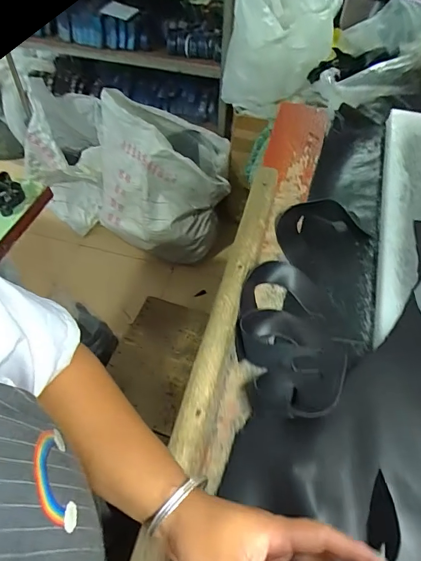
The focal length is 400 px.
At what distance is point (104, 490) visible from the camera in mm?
336

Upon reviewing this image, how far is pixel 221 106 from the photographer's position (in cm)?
154.6

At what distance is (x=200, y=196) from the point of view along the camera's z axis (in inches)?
66.90

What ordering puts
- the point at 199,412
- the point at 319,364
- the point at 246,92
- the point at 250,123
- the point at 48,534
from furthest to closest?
the point at 250,123 → the point at 246,92 → the point at 319,364 → the point at 199,412 → the point at 48,534

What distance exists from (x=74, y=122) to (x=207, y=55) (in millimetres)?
590

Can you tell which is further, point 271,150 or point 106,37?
point 106,37

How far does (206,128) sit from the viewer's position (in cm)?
168.1

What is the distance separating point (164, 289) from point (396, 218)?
126.8cm

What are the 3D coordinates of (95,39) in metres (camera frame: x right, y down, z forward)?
(-0.419, -0.880, 1.476)

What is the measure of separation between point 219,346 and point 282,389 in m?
0.10

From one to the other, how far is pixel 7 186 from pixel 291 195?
71.8cm

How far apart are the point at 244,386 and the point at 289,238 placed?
0.933ft

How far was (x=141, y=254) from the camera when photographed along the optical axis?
6.091ft

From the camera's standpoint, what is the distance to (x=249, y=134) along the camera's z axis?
1.61 meters

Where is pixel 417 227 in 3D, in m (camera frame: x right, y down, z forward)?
(0.352, -0.090, 0.686)

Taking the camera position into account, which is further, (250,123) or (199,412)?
(250,123)

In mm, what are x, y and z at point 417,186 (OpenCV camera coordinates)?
(380, -174, 743)

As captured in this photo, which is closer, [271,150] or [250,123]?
[271,150]

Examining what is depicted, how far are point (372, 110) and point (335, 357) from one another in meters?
1.03

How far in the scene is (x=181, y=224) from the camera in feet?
5.71

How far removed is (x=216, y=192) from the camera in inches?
67.87

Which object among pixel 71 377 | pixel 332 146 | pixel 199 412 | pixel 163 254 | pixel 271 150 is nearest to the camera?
pixel 71 377

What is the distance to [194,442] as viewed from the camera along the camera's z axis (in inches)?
17.96
